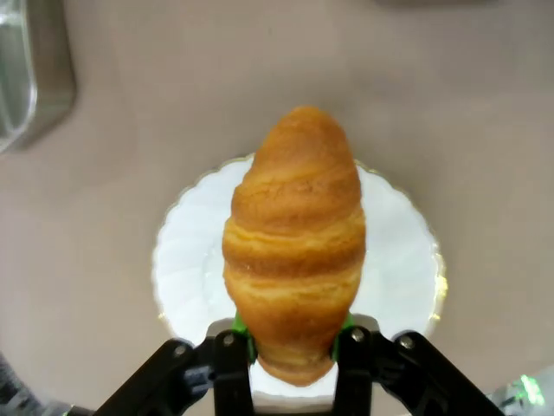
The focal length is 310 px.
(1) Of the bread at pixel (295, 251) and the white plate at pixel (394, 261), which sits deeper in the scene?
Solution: the white plate
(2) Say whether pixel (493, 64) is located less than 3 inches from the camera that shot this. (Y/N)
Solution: N
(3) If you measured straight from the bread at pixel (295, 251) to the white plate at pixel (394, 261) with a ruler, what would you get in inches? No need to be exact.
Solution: 5 inches
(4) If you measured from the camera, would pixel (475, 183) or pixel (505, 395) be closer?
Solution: pixel (475, 183)
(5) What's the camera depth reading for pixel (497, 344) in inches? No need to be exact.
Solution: 9 inches
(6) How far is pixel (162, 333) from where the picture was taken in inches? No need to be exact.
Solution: 11 inches
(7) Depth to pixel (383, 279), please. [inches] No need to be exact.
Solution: 8 inches
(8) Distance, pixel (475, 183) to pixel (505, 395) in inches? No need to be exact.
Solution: 19 inches
